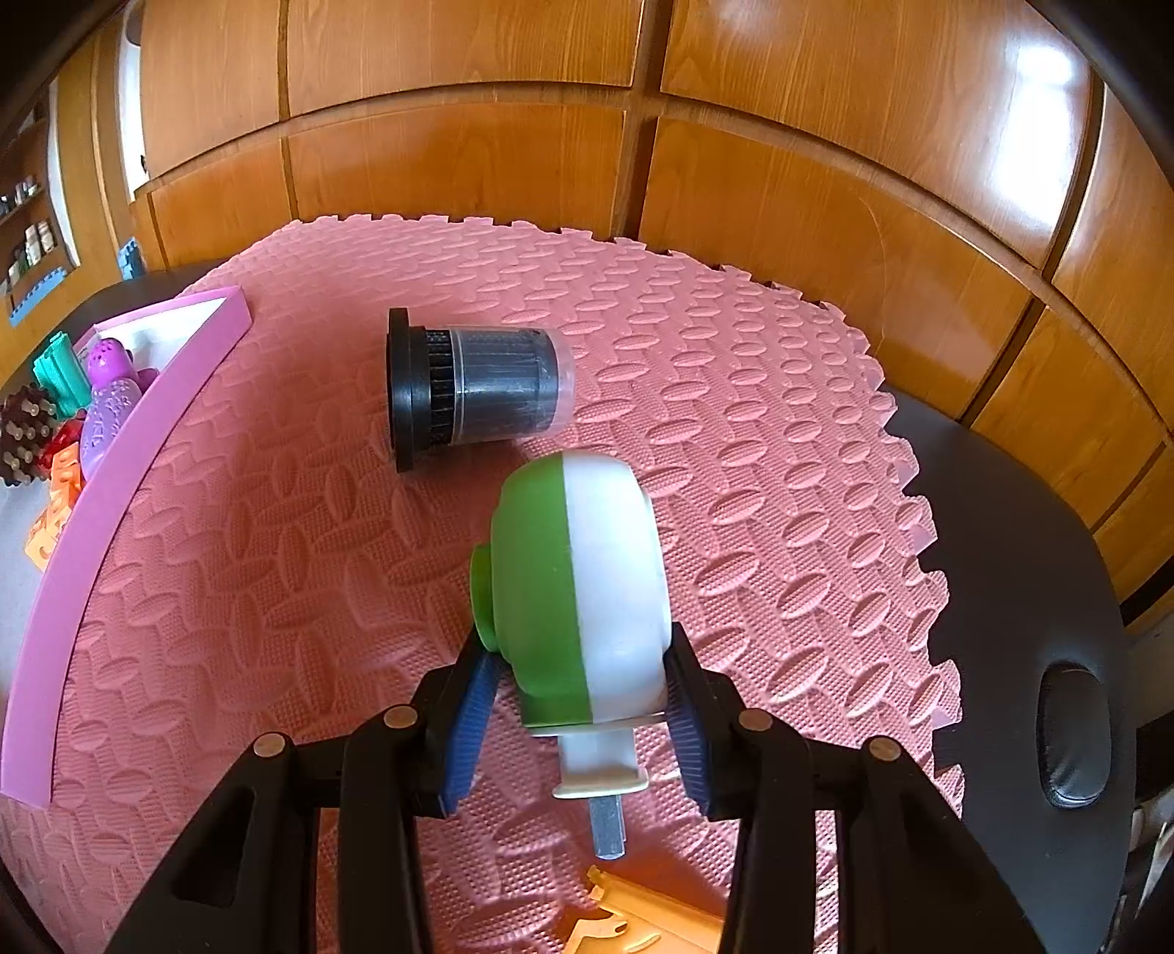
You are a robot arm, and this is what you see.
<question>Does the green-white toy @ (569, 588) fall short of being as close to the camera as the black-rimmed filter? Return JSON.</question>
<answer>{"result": "no"}</answer>
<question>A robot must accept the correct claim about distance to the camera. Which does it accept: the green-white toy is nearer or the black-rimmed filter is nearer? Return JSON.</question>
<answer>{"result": "the green-white toy is nearer"}</answer>
